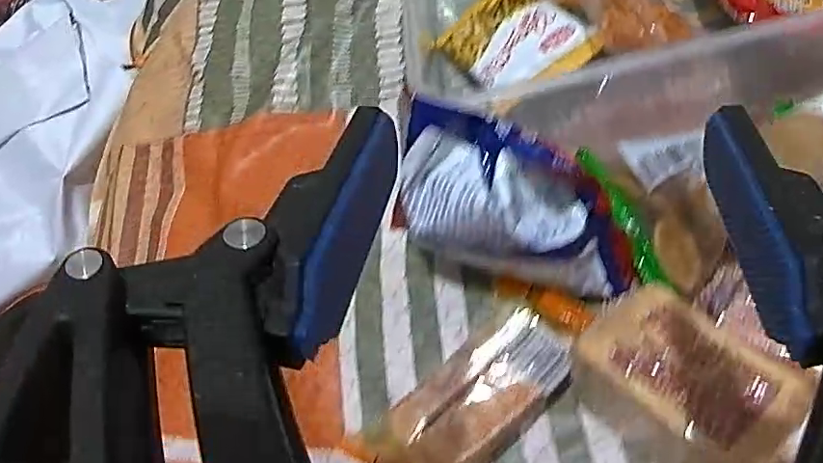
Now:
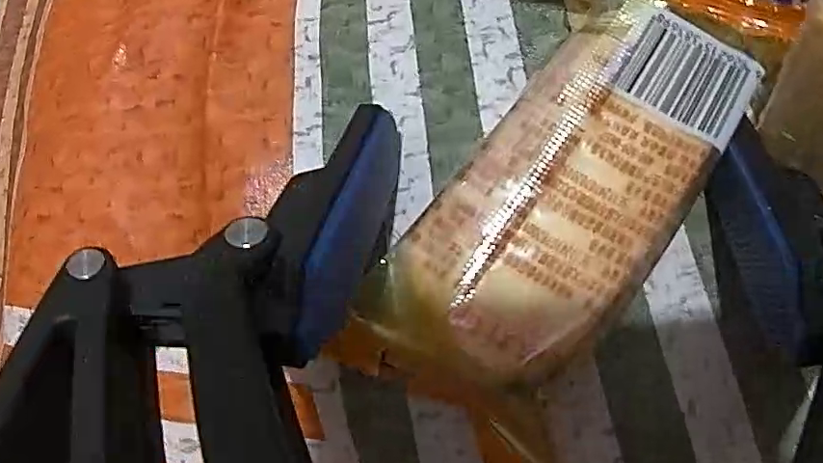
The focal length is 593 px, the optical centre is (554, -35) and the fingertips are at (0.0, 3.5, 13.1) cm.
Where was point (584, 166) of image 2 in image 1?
[478, 391]
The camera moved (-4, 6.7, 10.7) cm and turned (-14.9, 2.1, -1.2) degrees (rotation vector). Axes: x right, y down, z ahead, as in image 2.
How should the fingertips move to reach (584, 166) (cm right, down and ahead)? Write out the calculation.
Same point in image 1: (478, 391)
Lens distortion: too large to triangulate
Depth by eye ≈ 8.8 cm
Right of the camera = (x - centre x) * depth / focal length = (584 - 554) * 8.8 / 593 = 0.4 cm
Down from the camera = (y - centre y) * depth / focal length = (166 - (-35)) * 8.8 / 593 = 3.0 cm
From the fingertips = (right, down, depth) - fingertips = (0.4, 3.0, 8.8) - (0.0, 3.5, 13.1) = (0.4, -0.5, -4.3) cm
Between the fingers? maybe
